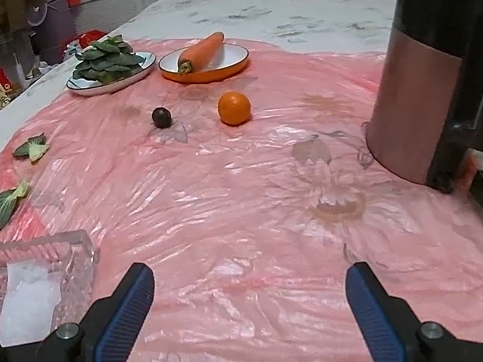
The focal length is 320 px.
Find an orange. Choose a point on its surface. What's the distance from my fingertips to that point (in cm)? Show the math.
Where the fingertips would meet: at (252, 269), depth: about 12.9 cm
Orange: at (233, 108), depth: about 39.7 cm
Forward = object depth - fingertip depth = 39.7 - 12.9 = 26.8 cm
Right of the fingertips: about -2.1 cm
Down from the fingertips: about -13.2 cm
Distance = sqrt(forward^2 + right^2 + down^2) = sqrt(26.8^2 + (-2.1)^2 + (-13.2)^2) = 29.9 cm
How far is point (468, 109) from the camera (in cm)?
25.2
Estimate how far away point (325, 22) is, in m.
0.791
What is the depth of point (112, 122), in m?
0.419
